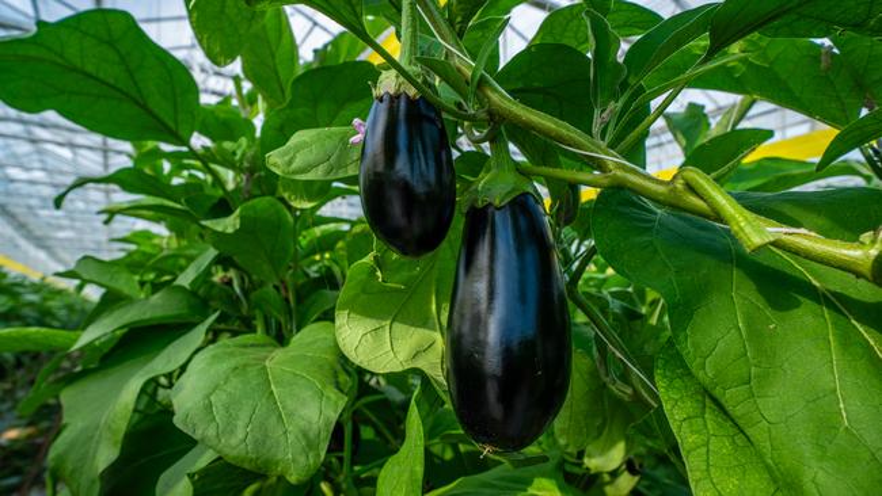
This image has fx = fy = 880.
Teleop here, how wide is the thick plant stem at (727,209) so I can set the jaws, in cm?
1.3 centimeters
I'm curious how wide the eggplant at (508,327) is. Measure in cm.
7.5 centimeters
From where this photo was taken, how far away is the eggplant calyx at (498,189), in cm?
60.0 centimeters
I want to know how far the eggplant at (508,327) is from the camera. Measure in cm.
54.4 centimeters
